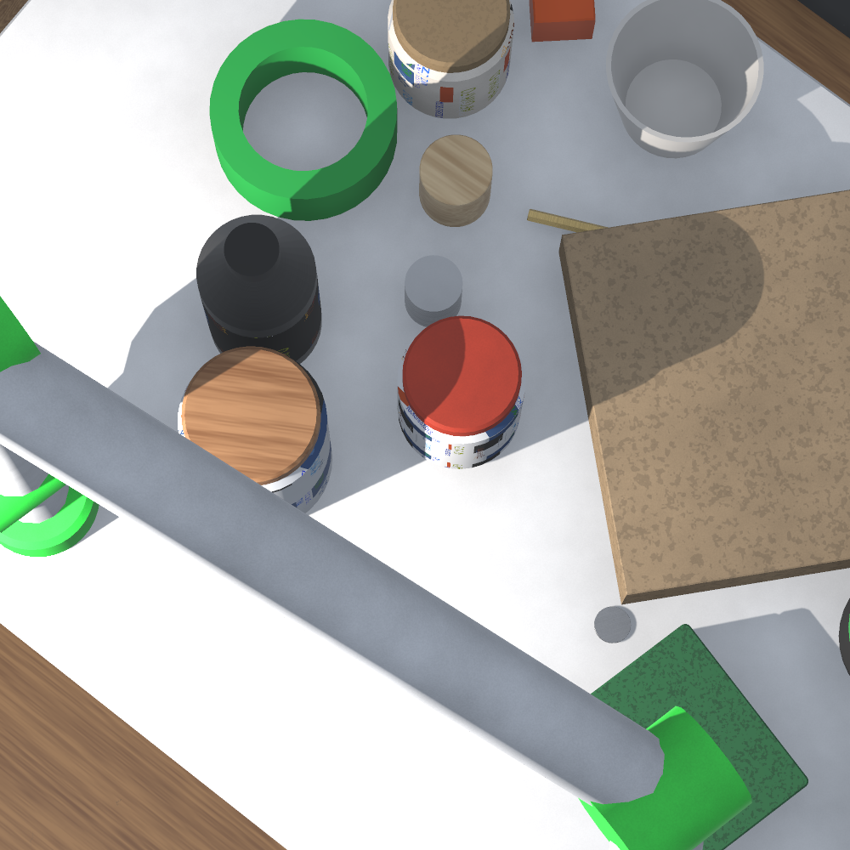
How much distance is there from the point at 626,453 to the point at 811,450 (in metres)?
0.11

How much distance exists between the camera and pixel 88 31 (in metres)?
1.81

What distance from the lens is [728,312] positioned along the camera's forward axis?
1.73 meters

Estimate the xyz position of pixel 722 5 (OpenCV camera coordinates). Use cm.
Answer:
(17.3, -24.4, 173.1)

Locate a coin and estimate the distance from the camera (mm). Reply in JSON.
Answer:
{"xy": [612, 625], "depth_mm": 1737}

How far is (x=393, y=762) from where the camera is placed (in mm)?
1722

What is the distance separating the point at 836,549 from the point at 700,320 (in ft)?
0.51

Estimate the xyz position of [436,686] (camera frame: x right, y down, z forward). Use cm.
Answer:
(0.5, 11.0, 125.2)

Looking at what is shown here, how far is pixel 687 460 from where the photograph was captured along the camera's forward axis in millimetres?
1716

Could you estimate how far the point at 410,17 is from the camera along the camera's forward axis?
170.8cm

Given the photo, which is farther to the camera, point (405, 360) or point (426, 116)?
point (426, 116)

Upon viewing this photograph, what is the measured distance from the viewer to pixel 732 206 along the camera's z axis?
178.9 cm

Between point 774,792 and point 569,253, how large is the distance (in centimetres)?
33.2

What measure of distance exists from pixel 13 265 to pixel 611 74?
14.71 inches

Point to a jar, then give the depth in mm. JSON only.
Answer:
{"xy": [460, 392], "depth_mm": 1660}

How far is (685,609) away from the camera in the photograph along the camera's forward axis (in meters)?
1.74

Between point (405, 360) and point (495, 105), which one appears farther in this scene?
point (495, 105)

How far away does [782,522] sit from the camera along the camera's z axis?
171.0cm
